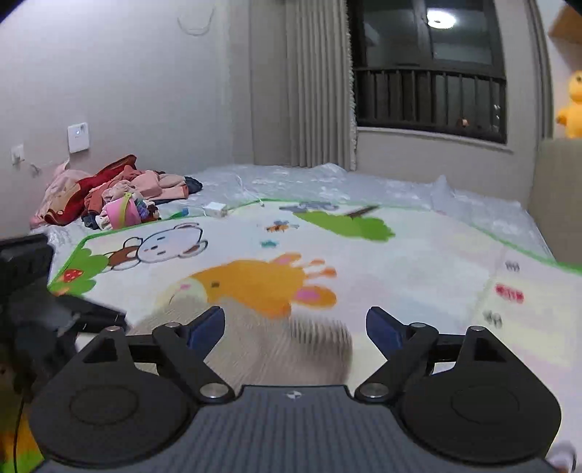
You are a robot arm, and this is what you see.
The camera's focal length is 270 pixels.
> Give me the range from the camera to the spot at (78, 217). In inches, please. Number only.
35.6
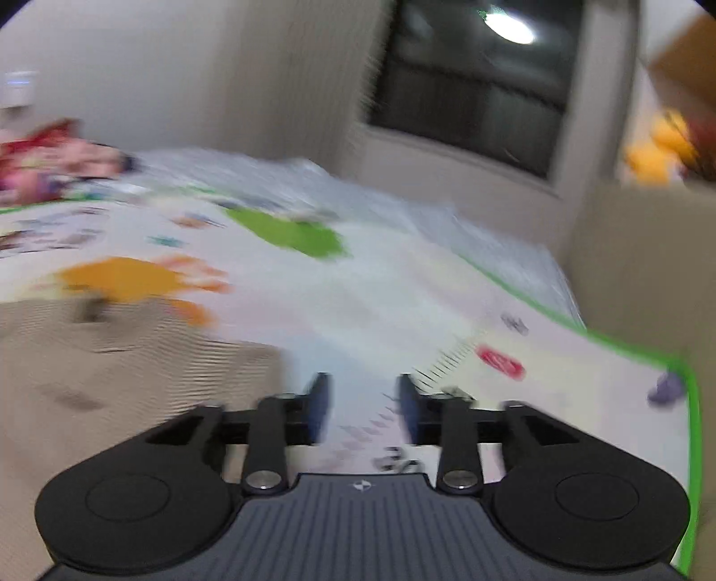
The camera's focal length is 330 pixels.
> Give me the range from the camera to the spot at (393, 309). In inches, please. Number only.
16.2
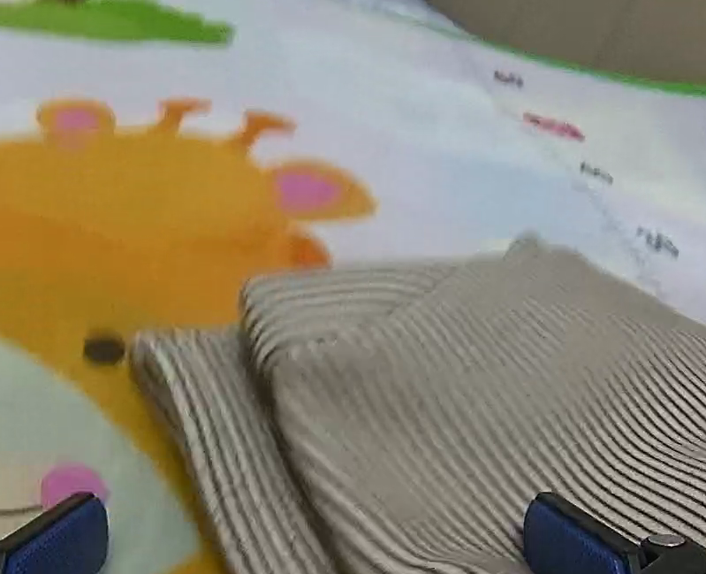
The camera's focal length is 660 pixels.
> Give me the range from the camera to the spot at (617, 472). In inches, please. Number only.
5.5
